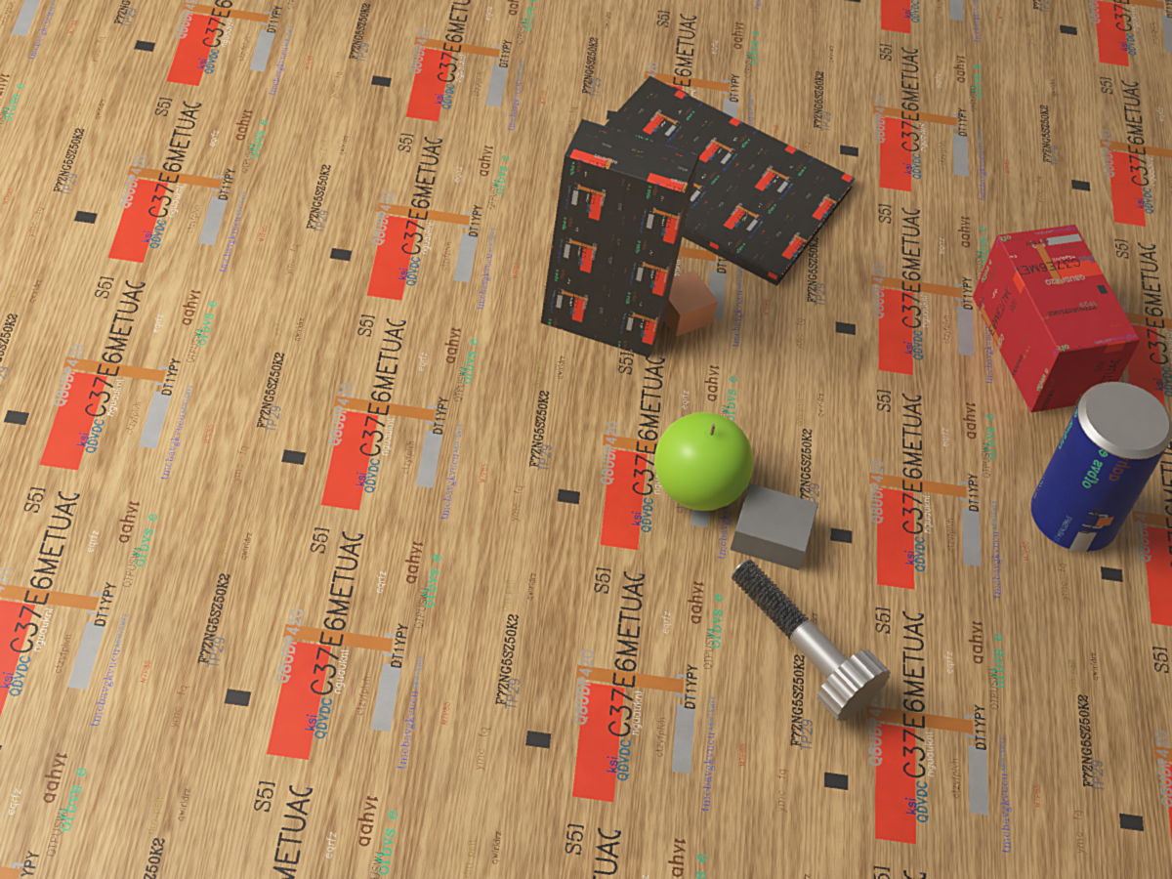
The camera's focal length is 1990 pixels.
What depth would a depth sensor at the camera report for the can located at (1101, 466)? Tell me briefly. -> 4.5 ft, roughly.
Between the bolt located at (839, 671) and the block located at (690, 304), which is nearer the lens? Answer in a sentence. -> Pretty sure it's the bolt.
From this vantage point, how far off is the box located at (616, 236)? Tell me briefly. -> Maybe 4.6 ft.
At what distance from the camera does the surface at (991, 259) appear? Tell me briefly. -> About 5.0 ft from the camera.
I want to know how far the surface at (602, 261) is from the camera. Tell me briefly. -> Depth: 4.7 ft.
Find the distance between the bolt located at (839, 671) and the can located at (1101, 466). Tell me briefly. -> Looks like 0.8 ft.
